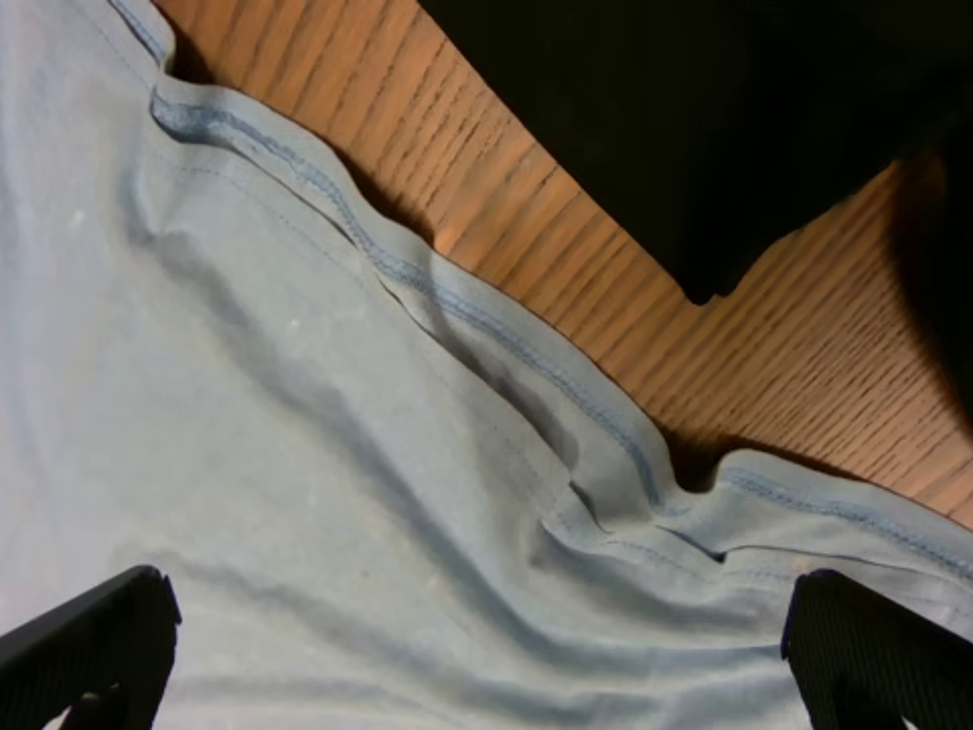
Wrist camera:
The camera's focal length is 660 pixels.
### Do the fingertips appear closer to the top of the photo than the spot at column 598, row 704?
yes

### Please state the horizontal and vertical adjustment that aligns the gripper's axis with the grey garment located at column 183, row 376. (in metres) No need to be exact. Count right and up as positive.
-0.11, -0.03

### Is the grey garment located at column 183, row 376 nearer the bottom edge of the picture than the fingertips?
no

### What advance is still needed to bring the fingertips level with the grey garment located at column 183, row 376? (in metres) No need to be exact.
0.14

